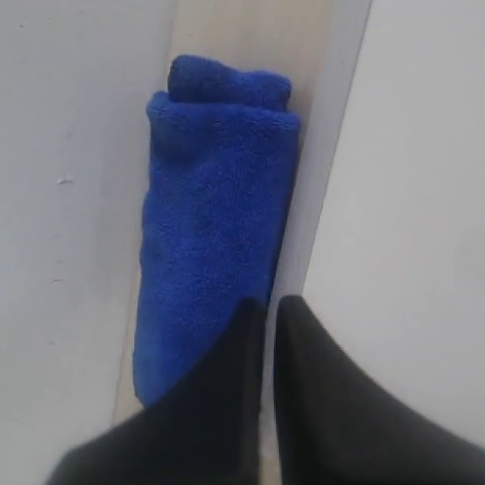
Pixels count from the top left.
- Up or down relative to the camera picture to get the arm pointing at the board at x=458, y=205?
= up
- Would you say the cloth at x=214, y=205 is less than 5.2 centimeters from the gripper's fingertips? (yes/no)
= no
- how much further does the gripper need to advance to be level with the board
Give it in cm. Just the number.
= 6
- how much do we shift the wrist sideways to center the fingers on the board
Give it in cm. Just the number. Positive means right.
= +6
